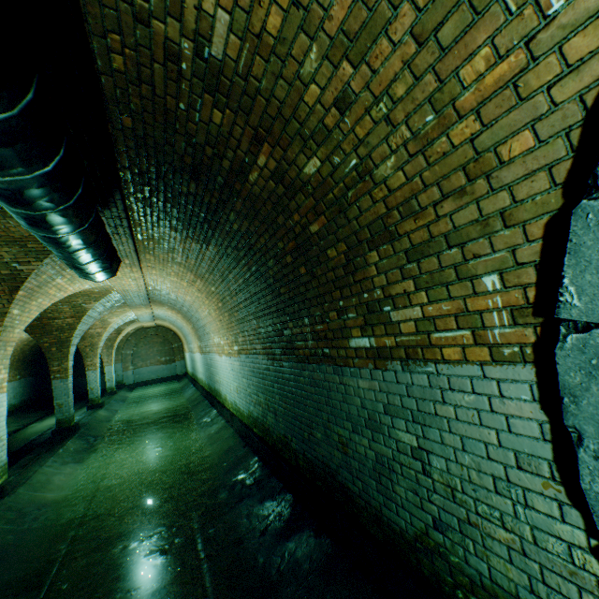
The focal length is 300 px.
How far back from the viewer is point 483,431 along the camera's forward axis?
5.57ft

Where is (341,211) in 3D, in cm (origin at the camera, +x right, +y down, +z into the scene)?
(33, -69, 235)

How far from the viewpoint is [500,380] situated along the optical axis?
158 centimetres

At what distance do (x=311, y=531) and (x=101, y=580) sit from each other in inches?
109

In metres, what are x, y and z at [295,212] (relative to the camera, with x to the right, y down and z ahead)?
(-0.04, -0.81, 2.82)

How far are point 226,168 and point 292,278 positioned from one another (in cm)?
136

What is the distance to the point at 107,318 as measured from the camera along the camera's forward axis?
46.5 ft

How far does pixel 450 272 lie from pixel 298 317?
7.20 feet

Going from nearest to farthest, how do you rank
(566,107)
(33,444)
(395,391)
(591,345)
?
1. (591,345)
2. (566,107)
3. (395,391)
4. (33,444)

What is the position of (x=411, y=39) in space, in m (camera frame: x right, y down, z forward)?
(0.51, -1.19, 1.37)

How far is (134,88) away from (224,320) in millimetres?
5715

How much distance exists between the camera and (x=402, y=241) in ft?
6.47

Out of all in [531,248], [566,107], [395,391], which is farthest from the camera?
[395,391]

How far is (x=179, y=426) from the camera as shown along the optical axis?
10.1 metres

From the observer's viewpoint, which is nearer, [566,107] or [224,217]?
[566,107]

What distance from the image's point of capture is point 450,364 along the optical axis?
1.84 m

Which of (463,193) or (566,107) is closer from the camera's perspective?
(566,107)

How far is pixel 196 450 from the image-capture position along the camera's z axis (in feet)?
24.5

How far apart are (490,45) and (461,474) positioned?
2218mm

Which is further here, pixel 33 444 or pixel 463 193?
pixel 33 444

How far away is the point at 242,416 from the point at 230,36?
23.4 feet

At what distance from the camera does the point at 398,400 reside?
230 centimetres

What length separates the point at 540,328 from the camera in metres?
1.37
